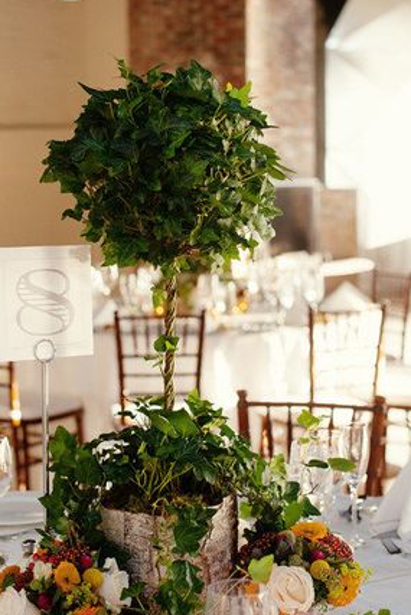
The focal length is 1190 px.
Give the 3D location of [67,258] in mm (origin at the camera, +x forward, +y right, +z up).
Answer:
(2327, -272, 96)

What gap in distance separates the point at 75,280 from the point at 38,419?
345 centimetres

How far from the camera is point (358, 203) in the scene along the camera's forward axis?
12396 millimetres

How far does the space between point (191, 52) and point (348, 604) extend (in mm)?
9216

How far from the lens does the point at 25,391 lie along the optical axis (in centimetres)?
602

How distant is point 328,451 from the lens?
99.4 inches

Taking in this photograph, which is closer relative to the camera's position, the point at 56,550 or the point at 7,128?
the point at 56,550

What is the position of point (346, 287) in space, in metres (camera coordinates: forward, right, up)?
(6.30, 0.74, 0.11)

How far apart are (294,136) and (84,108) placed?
938cm

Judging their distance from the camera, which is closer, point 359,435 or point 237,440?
point 237,440

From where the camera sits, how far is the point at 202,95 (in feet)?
6.31

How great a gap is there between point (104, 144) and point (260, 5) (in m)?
9.09

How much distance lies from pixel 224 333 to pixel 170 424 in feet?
13.2

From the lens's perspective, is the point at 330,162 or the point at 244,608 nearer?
the point at 244,608

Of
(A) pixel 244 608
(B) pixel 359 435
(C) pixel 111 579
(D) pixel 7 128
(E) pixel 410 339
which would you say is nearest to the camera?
(A) pixel 244 608

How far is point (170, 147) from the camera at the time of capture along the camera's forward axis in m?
1.86

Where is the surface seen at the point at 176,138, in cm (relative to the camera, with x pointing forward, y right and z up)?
(187, -5, 27)

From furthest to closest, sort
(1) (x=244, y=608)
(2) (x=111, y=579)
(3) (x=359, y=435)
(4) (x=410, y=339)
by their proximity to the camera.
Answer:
(4) (x=410, y=339) > (3) (x=359, y=435) > (2) (x=111, y=579) > (1) (x=244, y=608)

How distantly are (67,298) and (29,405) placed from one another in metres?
3.62

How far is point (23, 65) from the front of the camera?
1373 cm

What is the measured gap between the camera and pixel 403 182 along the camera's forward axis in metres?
13.0

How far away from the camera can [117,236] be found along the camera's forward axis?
2004 millimetres

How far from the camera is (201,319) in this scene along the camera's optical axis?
5.54 metres
